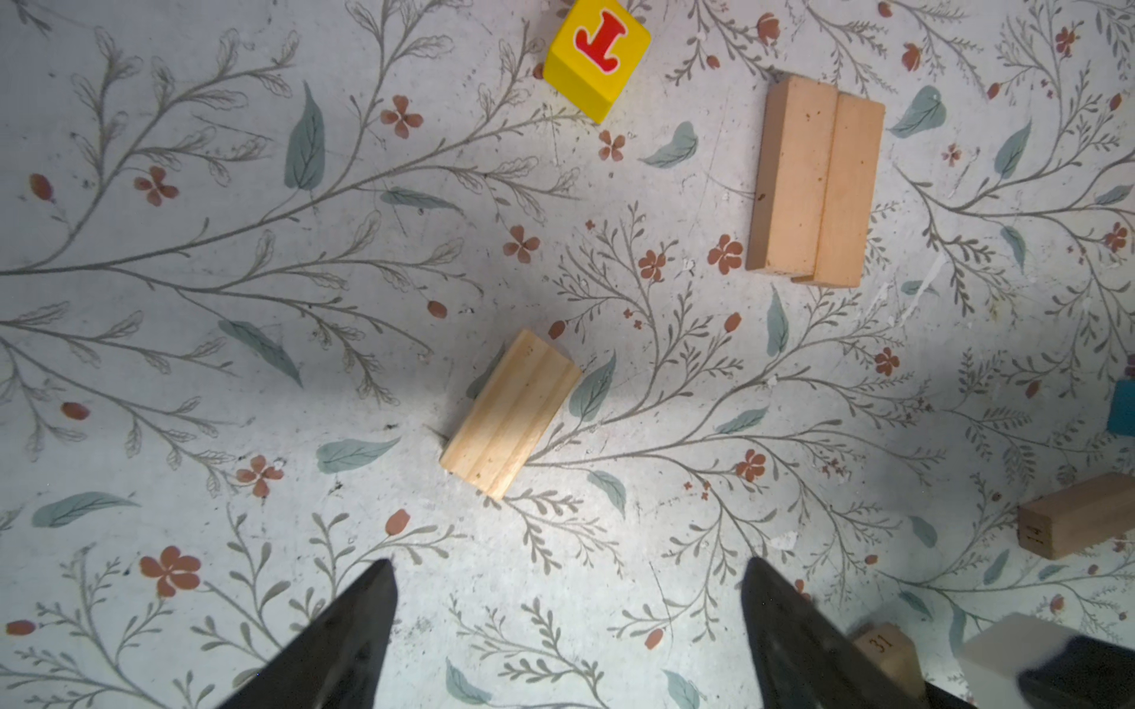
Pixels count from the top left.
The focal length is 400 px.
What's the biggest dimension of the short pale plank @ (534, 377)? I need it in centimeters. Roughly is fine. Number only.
6
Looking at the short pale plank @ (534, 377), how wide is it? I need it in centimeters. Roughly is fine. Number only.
3
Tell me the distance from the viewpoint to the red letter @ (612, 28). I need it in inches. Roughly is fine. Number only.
6
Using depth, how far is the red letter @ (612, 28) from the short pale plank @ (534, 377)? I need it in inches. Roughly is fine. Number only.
5
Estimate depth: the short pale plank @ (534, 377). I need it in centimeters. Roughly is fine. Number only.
16
